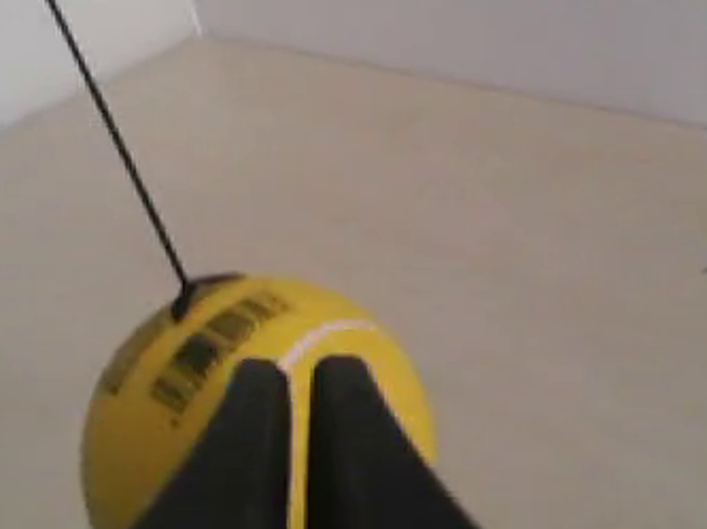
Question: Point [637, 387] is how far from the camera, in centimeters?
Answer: approx. 49.2 centimeters

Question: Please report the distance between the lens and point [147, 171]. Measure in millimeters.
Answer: approx. 817 millimeters

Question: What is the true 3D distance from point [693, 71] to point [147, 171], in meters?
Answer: approx. 0.410 meters

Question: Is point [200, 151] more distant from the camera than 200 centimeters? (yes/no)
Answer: no

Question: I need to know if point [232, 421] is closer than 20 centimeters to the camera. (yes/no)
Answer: yes

